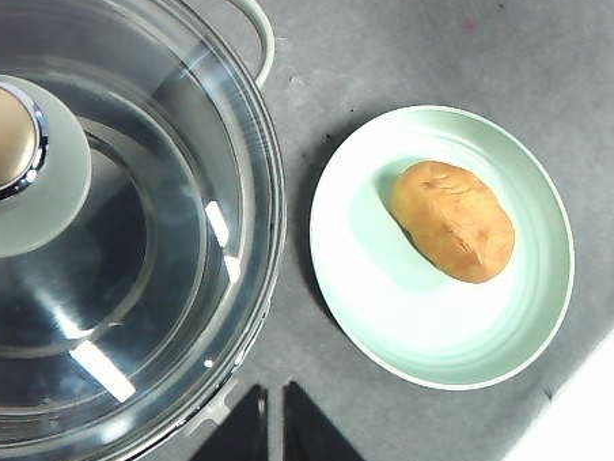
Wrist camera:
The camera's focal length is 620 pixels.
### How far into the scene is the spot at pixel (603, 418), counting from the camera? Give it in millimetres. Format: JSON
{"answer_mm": 470}

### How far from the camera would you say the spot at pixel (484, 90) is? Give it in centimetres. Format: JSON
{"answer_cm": 50.8}

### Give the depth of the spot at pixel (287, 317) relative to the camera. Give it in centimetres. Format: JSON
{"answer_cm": 42.1}

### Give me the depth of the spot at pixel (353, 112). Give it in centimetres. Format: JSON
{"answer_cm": 47.1}

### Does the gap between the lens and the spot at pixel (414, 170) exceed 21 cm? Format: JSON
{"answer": true}

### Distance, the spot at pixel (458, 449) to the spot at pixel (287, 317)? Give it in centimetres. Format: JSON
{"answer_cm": 15.3}

